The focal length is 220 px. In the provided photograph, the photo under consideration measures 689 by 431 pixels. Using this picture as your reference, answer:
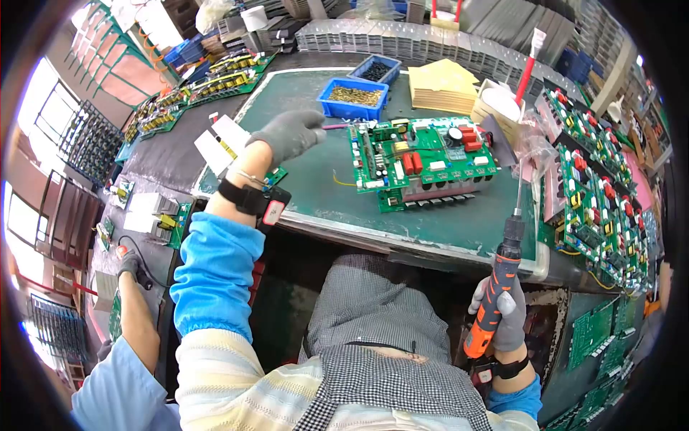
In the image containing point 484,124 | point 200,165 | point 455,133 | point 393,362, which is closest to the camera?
point 393,362

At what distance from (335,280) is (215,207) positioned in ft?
1.170

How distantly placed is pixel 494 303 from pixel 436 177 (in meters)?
0.203

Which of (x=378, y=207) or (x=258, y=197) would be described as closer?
(x=258, y=197)

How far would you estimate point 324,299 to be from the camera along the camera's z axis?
51.4cm

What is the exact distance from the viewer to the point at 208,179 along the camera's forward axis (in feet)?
1.621

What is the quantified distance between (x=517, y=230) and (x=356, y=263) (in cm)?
37.8

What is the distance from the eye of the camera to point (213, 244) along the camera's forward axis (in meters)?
0.231

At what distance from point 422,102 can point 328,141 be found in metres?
0.246

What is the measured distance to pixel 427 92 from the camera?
426mm

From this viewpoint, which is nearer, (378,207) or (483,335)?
(483,335)

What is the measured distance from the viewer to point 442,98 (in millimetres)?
423

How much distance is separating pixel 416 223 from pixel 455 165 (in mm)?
124

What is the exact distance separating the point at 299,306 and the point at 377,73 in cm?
111.1

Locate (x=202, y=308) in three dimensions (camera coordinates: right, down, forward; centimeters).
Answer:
(-15.6, 10.7, 19.2)

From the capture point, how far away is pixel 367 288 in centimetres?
50.2

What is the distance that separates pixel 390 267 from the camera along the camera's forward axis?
21.35 inches

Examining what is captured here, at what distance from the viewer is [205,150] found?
1.338 ft

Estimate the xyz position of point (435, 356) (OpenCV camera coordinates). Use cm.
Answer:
(18.3, 28.4, 34.0)

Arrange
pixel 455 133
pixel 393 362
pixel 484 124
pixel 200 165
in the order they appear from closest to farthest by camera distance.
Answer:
pixel 393 362 → pixel 455 133 → pixel 484 124 → pixel 200 165

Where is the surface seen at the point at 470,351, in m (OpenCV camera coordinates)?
(0.203, 0.222, 0.255)

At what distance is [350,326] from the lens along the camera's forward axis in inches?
16.47
